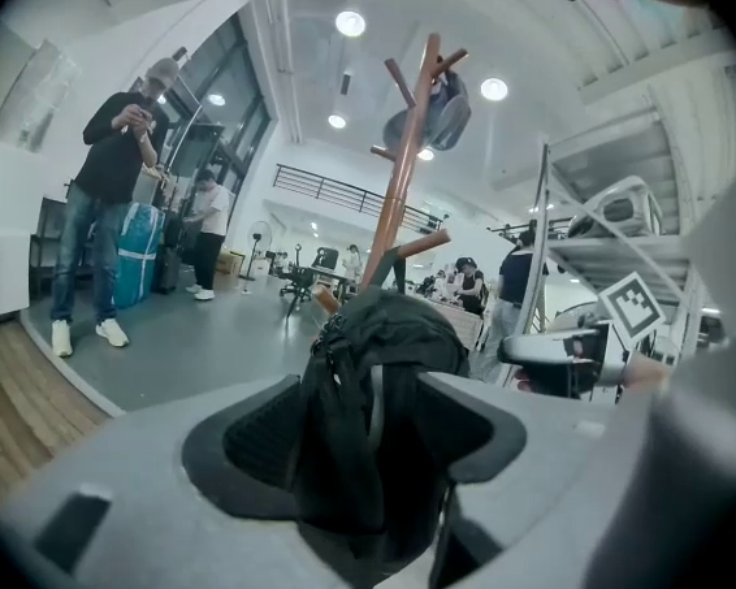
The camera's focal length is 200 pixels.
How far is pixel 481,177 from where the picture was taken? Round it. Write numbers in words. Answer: five hundred twenty-one centimetres
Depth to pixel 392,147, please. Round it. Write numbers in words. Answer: thirty-one centimetres
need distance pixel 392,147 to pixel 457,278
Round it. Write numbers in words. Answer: two hundred sixty-two centimetres
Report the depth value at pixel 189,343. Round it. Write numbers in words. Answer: one hundred twelve centimetres
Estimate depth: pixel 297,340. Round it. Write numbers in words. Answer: two hundred one centimetres
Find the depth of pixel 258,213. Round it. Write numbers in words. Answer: five hundred fifteen centimetres
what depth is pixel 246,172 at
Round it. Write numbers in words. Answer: four hundred seven centimetres
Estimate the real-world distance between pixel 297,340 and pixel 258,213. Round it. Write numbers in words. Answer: four hundred ninety-nine centimetres
